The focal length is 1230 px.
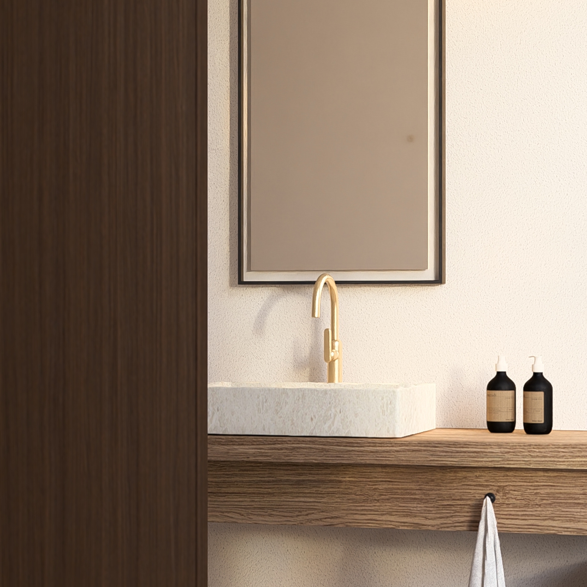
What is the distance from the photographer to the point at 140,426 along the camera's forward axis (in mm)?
797

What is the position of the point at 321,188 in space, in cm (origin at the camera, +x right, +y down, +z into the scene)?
(8, -28, 330)

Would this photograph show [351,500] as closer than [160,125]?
No

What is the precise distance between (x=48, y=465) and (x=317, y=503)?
2.23m

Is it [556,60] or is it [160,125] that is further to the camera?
[556,60]

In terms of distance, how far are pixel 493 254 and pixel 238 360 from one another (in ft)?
2.51

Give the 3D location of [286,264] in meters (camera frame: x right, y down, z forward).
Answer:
(-0.02, -0.08, 3.34)

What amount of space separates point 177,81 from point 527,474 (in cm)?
208

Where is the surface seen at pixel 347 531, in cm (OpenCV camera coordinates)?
(14, 63, 328)

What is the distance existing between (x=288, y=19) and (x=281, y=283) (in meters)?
0.72

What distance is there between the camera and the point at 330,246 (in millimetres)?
3298

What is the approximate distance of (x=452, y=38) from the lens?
3.22m

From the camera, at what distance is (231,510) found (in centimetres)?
295

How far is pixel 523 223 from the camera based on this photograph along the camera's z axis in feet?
10.3

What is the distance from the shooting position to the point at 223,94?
3418mm

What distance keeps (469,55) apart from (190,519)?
2.52 m

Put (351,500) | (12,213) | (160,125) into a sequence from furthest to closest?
(351,500) → (160,125) → (12,213)

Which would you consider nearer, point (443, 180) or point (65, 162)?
point (65, 162)

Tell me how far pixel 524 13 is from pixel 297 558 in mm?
1569

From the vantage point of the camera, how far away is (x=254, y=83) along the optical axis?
3366 millimetres

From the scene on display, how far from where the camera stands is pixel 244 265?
338cm

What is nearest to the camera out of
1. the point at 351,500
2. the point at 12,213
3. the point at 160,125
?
the point at 12,213

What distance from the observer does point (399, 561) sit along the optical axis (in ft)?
10.6
